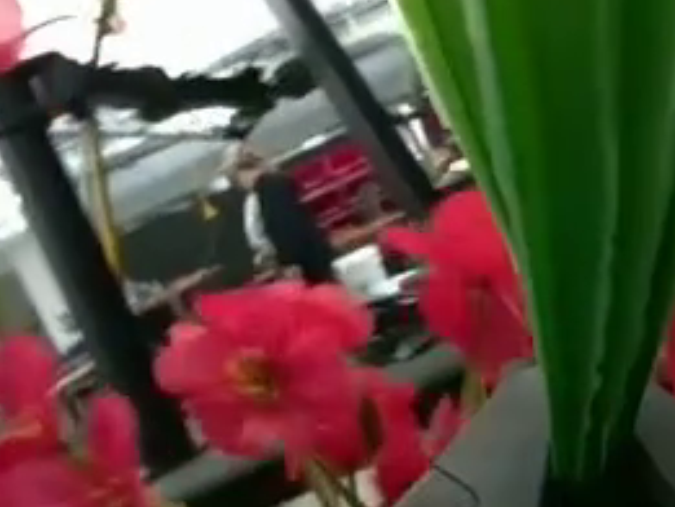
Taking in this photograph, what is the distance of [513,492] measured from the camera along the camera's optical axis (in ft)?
0.223

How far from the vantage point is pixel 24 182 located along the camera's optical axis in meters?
0.802

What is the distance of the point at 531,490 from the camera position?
6.8 centimetres

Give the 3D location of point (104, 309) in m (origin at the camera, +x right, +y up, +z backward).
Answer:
(-0.201, -0.050, -0.797)

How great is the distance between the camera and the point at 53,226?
80.1 cm

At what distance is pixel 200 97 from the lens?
38.64 inches

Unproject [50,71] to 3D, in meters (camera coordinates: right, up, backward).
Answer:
(-0.250, 0.163, -0.806)

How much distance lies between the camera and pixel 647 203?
0.068m

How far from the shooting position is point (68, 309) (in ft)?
2.642

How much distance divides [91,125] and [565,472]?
0.832m

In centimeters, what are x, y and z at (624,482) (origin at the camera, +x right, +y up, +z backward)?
(2.7, -2.2, -7.6)

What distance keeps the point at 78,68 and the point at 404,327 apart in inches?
15.00

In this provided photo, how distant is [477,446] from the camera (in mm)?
79

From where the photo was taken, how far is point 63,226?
80.1 centimetres
